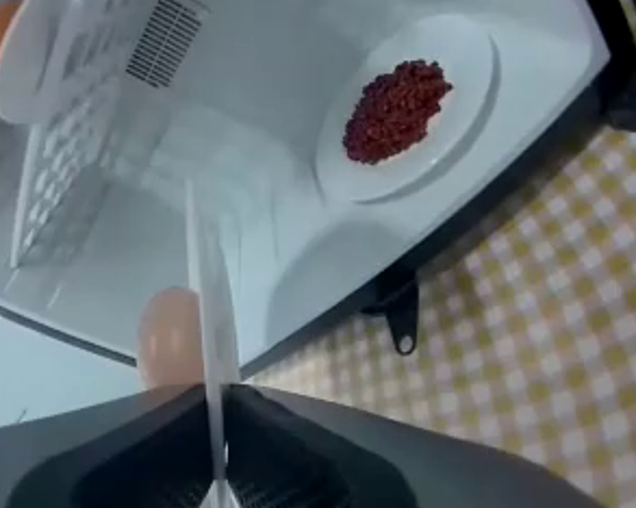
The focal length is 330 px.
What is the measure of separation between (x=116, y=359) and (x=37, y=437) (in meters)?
0.241

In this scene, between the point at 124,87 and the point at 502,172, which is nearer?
the point at 502,172

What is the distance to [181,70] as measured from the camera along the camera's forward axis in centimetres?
27.9

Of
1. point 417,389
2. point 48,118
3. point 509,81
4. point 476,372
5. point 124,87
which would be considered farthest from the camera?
point 124,87

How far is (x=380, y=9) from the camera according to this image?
0.264m

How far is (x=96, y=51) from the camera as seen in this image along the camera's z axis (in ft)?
0.513

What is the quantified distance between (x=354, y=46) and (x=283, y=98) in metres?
0.088

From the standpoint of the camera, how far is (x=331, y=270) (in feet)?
0.792

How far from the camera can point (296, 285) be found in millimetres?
262

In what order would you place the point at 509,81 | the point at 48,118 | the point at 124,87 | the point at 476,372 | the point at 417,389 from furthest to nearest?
1. the point at 124,87
2. the point at 417,389
3. the point at 476,372
4. the point at 509,81
5. the point at 48,118

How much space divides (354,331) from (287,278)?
74mm

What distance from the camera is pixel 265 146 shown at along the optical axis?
354 mm

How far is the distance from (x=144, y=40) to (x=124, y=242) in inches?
8.37

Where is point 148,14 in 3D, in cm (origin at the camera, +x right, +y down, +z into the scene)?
(-14.2, -22.3, 22.8)

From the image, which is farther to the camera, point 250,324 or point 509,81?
point 250,324

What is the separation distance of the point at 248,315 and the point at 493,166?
22.2cm

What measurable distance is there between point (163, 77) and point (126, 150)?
0.336ft

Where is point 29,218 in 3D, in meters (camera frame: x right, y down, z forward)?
(-0.223, -0.027, 0.191)

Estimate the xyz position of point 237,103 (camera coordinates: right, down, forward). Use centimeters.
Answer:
(-7.8, -15.8, 31.4)

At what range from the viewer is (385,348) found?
25.4 centimetres

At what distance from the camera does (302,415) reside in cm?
9.2

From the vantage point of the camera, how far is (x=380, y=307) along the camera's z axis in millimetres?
246

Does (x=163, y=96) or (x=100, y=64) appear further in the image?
(x=163, y=96)
